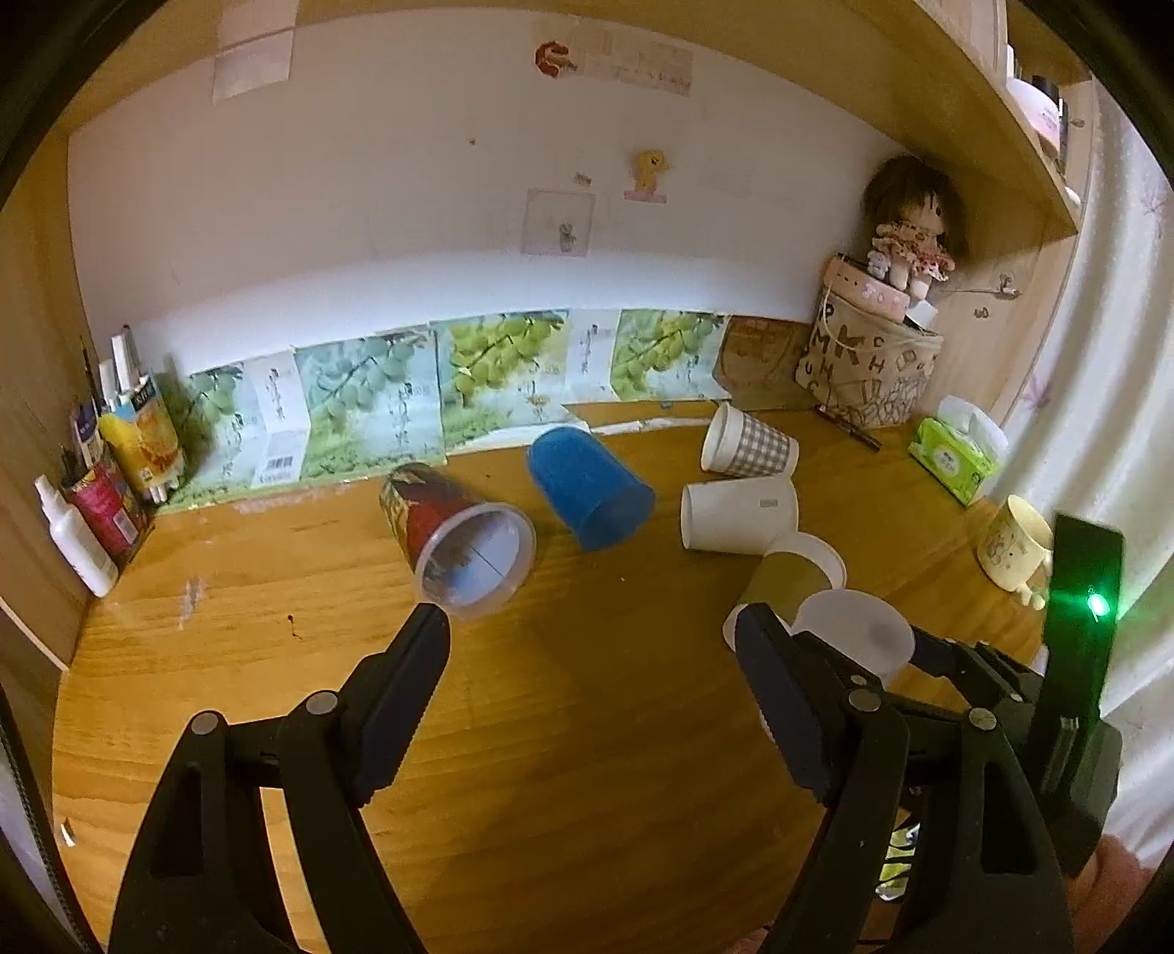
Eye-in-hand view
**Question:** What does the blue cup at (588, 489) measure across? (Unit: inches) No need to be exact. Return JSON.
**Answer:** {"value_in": 3}

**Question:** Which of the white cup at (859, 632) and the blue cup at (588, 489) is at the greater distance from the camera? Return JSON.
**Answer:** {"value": "blue cup"}

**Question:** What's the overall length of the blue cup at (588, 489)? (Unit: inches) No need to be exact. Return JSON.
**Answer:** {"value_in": 4}

